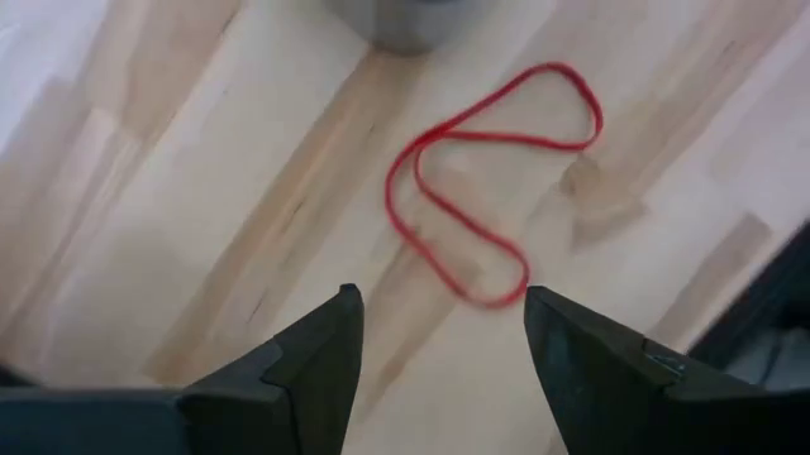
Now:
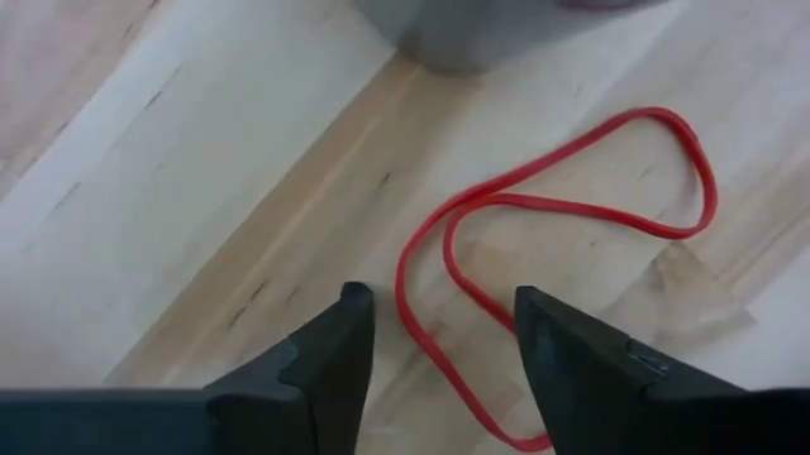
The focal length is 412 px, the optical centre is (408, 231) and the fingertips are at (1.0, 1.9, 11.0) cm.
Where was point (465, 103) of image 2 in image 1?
[420, 74]
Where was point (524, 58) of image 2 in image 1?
[457, 37]
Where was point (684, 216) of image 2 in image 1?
[582, 136]
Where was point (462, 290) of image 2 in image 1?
[431, 199]
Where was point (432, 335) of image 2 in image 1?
[413, 233]
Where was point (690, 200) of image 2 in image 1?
[587, 125]
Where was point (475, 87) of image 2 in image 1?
[426, 63]
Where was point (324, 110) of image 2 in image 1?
[330, 88]
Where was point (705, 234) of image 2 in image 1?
[601, 148]
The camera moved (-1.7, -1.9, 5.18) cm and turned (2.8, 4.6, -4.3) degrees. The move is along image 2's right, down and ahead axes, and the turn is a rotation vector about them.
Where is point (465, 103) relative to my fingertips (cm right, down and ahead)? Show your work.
Same point in image 1: (420, 74)
Lens distortion: small
With the camera's turn undone = (420, 74) rotated by (-2.8, -4.6, 4.3) degrees = (398, 97)
Shift in x = 398 - 465 = -67 px
Pixels from centre = 398 - 408 = -10 px
Depth = (focal length · move right - pixels from centre · move ahead) / shift = (412 · (-1.7) - (-10) · 5.18) / (-67) = (-700.4 - (-51.8)) / (-67) = -648.6 / (-67) = 9.7 cm
Right of the camera = (x - centre x) · depth / focal length = (465 - 408) · 9.7 / 412 = 1.3 cm
Down from the camera = (y - centre y) · depth / focal length = (103 - 231) · 9.7 / 412 = -3.0 cm
Offset = (right, down, depth) - fingertips = (1.3, -3.0, 9.7) - (1.0, 1.9, 11.0) = (0.3, -4.9, -1.3) cm
Between the fingers? no
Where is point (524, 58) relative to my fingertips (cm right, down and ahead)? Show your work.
Same point in image 1: (457, 37)
Lens distortion: small
With the camera's turn undone = (457, 37) rotated by (-2.8, -4.6, 4.3) degrees = (436, 65)
Shift in x = 436 - 524 = -88 px
Pixels from centre = 436 - 408 = 28 px
Depth = (focal length · move right - pixels from centre · move ahead) / shift = (412 · (-1.7) - 28 · 5.18) / (-88) = (-700.4 - 145.04) / (-88) = -845.44 / (-88) = 9.6 cm
Right of the camera = (x - centre x) · depth / focal length = (524 - 408) · 9.6 / 412 = 2.7 cm
Down from the camera = (y - centre y) · depth / focal length = (58 - 231) · 9.6 / 412 = -4.0 cm
Offset = (right, down, depth) - fingertips = (2.7, -4.0, 9.6) - (1.0, 1.9, 11.0) = (1.7, -5.9, -1.4) cm
Between the fingers? no
